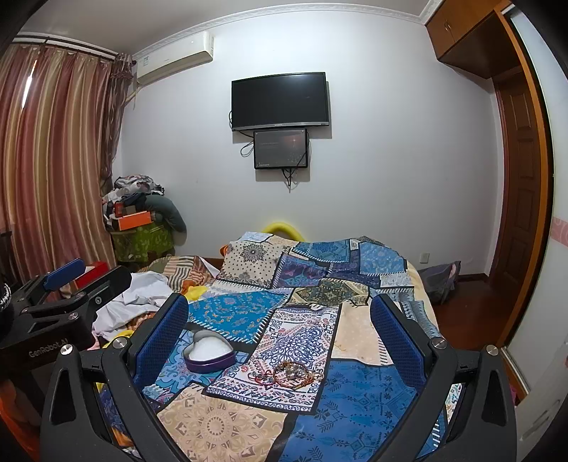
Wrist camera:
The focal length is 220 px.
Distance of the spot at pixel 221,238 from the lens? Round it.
About 1.8 m
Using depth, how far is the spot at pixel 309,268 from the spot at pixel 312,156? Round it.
About 1.0 m
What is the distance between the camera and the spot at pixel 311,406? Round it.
About 0.2 m
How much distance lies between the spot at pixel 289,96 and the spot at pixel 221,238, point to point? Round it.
About 1.3 m
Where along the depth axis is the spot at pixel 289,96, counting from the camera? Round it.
About 1.4 m
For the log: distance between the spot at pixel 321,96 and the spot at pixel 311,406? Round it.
About 1.7 m
